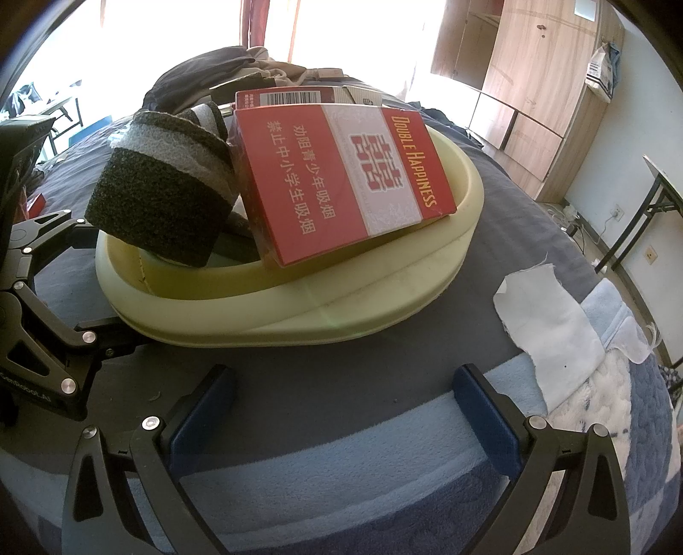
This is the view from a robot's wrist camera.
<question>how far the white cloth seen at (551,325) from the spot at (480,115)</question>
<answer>75 inches</answer>
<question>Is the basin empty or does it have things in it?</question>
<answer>It has things in it, including a box that rests partly over the rim.</answer>
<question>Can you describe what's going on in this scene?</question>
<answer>A yellow basin holding a red Double Happiness box and a dark, rough-textured roll sits on a bed, with gripper jaws in the foreground. Pieces of cloth lie on the bedding nearby. Behind it are a bright window, a wooden wardrobe and some tables.</answer>
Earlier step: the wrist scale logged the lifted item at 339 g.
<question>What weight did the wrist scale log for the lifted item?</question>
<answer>339 g</answer>
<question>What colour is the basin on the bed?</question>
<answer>The basin is pale yellow.</answer>
